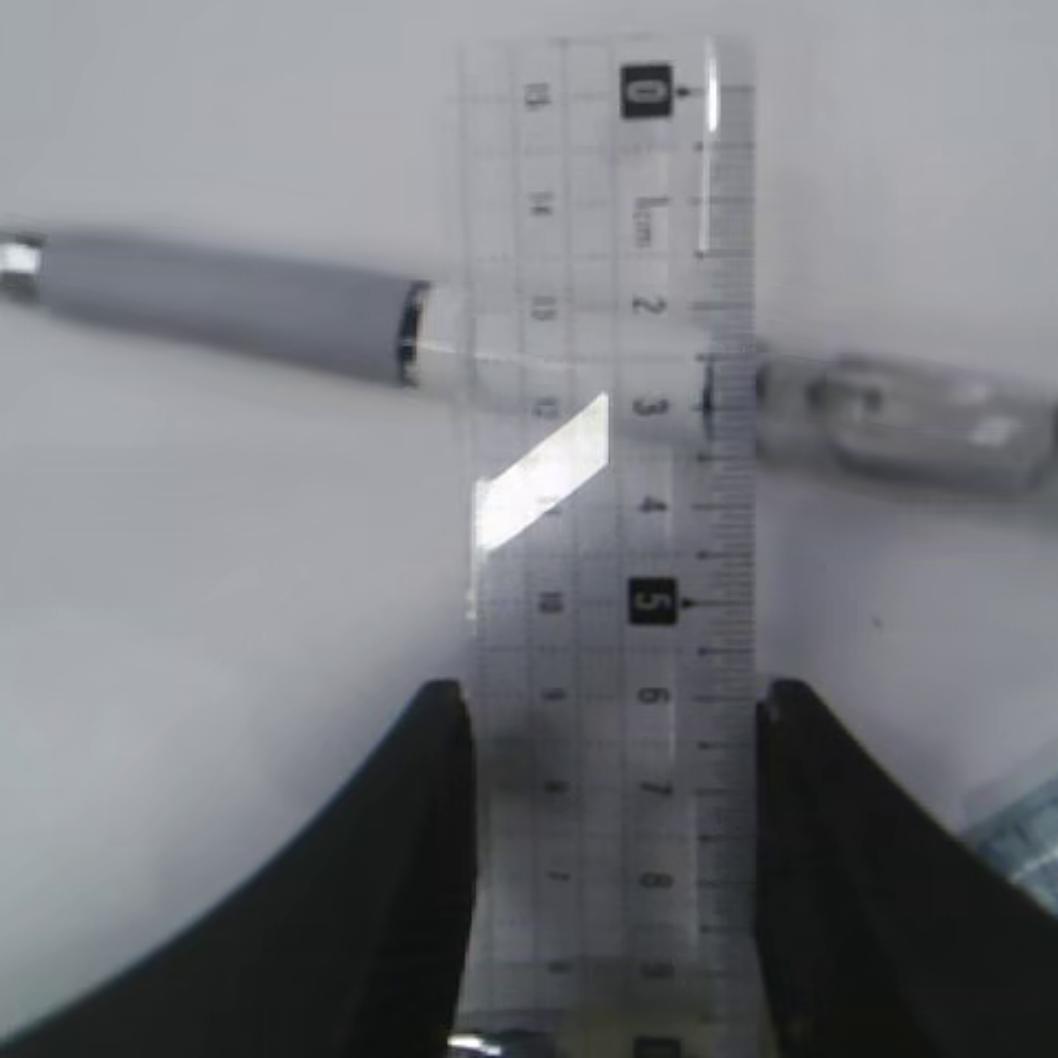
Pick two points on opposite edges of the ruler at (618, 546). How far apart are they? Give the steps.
Actual size ≈ 3.0 cm
Endpoints: (470, 549), (752, 545)
Apparent size = sqrt((752 - 470)^2 + (549 - 545)^2) = 282 px
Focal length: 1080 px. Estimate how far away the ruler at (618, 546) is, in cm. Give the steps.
Distance = focal length * actual size / apparent size = 1080 * 3.0 / 282 = 11.5 cm
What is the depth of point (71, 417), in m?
0.126
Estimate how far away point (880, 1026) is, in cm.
7.4
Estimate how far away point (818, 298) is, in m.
0.119
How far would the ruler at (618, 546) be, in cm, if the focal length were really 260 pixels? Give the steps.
Distance = focal length * actual size / apparent size = 260 * 3.0 / 282 = 2.8 cm
